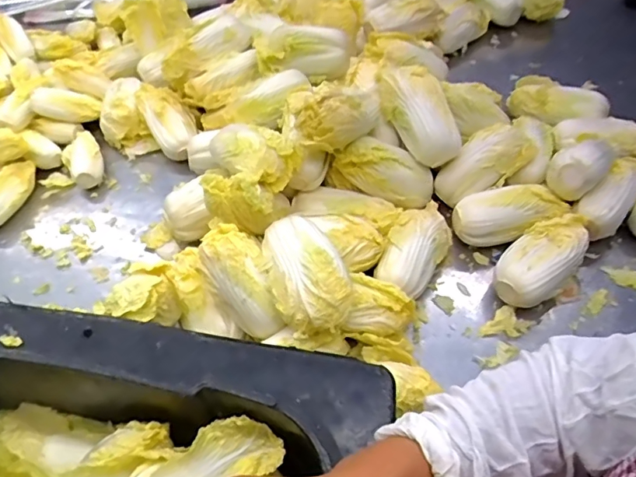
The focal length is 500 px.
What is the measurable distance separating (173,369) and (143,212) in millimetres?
390

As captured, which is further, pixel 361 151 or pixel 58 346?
pixel 361 151

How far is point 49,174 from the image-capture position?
79.5cm

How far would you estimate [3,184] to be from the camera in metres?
0.73

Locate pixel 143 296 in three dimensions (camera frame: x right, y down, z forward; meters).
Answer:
(-0.179, 0.060, 0.509)

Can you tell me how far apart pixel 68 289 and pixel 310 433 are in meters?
0.45

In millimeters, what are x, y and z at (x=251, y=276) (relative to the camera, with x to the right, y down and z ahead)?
(-73, 42, 546)

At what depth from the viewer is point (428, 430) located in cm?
30.7

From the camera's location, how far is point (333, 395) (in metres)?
0.41

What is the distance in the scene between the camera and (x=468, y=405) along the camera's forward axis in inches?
12.90

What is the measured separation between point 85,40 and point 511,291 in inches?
34.74

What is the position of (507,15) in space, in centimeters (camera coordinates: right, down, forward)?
(32.1, -37.7, 84.1)

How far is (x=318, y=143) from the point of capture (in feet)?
2.00

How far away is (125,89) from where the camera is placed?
82.1cm

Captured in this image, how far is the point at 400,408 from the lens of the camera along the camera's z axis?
19.95 inches

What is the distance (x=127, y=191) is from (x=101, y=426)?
387 millimetres

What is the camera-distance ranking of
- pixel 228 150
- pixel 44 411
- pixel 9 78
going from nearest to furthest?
pixel 44 411 < pixel 228 150 < pixel 9 78

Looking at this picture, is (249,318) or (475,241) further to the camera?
(475,241)

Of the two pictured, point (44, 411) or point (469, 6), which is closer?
point (44, 411)

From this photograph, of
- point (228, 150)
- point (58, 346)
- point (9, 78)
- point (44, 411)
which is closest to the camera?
point (58, 346)

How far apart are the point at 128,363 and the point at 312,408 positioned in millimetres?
165

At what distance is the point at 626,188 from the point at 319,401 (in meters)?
0.50

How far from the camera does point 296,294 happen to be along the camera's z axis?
0.52 m
